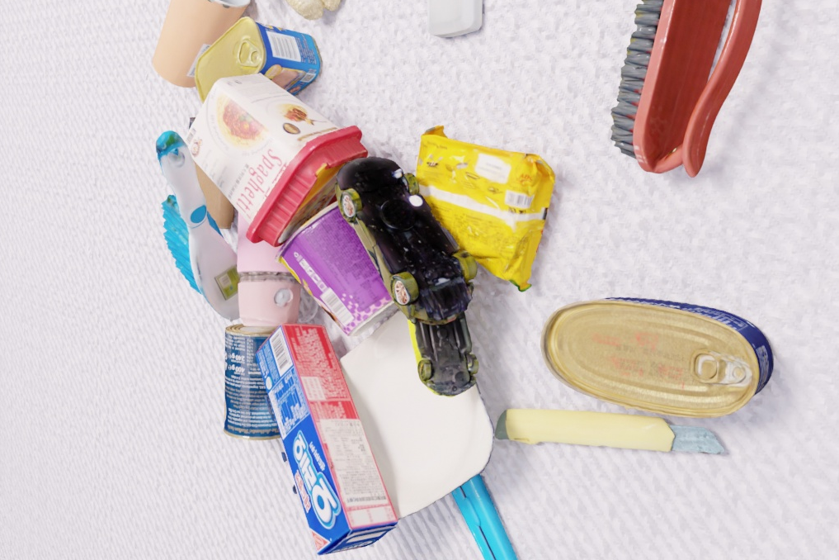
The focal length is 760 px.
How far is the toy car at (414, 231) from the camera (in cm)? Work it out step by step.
Opposite edges: (346, 163), (460, 314)
Real span across the line of sight ≈ 15.3 cm
Span in the image = √((460 − 346)² + (314 − 163)²) = 189 px
Distance from the camera = focal length × real span ÷ span in the image = 760 × 15.3 ÷ 189 = 61.5 cm
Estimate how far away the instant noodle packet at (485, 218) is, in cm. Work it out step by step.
Opposite edges: (414, 173), (547, 214)
Real span across the line of sight ≈ 11.4 cm
Span in the image = √((547 − 414)² + (214 − 173)²) = 139 px
Distance from the camera = focal length × real span ÷ span in the image = 760 × 11.4 ÷ 139 = 62.3 cm
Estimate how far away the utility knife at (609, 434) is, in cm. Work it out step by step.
Opposite edges: (496, 422), (716, 437)
Real span across the line of sight ≈ 16.9 cm
Span in the image = √((716 − 496)² + (437 − 422)²) = 221 px
Distance from the camera = focal length × real span ÷ span in the image = 760 × 16.9 ÷ 221 = 58.1 cm
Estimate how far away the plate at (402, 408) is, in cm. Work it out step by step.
Opposite edges: (389, 319), (455, 489)
Real span across the line of sight ≈ 16.3 cm
Span in the image = √((455 − 389)² + (489 − 319)²) = 182 px
Distance from the camera = focal length × real span ÷ span in the image = 760 × 16.3 ÷ 182 = 68.1 cm
